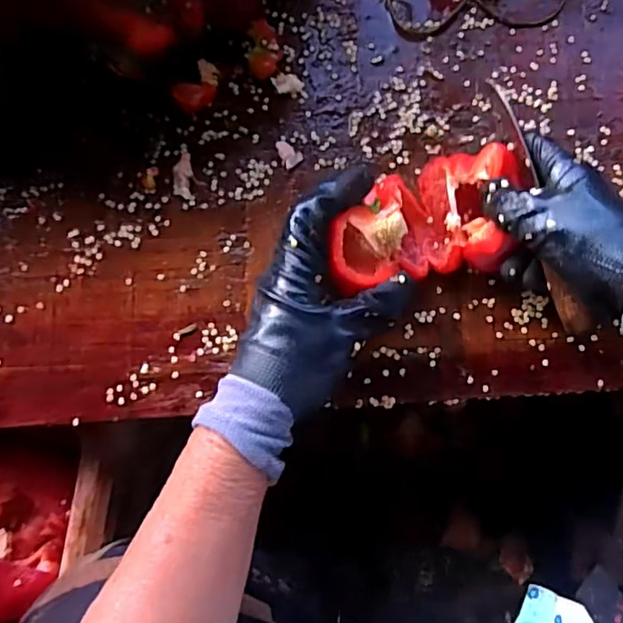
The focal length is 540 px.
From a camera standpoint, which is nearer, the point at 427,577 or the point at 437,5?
the point at 437,5

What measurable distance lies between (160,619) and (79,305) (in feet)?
0.749

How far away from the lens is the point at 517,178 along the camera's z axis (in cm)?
33.6

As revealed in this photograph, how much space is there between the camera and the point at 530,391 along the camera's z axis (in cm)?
37.1

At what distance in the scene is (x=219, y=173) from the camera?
413mm

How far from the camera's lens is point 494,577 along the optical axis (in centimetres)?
67.8

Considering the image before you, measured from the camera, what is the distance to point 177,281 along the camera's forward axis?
41.3 cm

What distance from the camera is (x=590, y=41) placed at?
0.379 metres

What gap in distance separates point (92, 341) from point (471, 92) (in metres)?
0.335

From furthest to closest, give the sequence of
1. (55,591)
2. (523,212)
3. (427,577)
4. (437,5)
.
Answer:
(427,577), (437,5), (55,591), (523,212)

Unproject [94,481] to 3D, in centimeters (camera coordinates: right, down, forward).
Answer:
(-16.4, 13.0, 47.1)

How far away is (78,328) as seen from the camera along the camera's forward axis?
421 millimetres

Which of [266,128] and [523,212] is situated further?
[266,128]

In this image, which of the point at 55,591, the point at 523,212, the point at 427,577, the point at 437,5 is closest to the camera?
the point at 523,212

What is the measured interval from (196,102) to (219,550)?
29.7 centimetres

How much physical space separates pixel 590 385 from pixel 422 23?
0.304 meters

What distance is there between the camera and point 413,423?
0.708 m

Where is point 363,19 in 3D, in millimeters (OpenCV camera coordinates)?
(42, -230, 406)

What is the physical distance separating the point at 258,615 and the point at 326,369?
7.40 inches

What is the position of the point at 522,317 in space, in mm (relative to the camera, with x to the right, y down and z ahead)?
(154, 3, 372)

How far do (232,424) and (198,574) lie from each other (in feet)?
0.237

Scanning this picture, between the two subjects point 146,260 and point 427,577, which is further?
point 427,577

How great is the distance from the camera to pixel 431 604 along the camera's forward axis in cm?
69.5
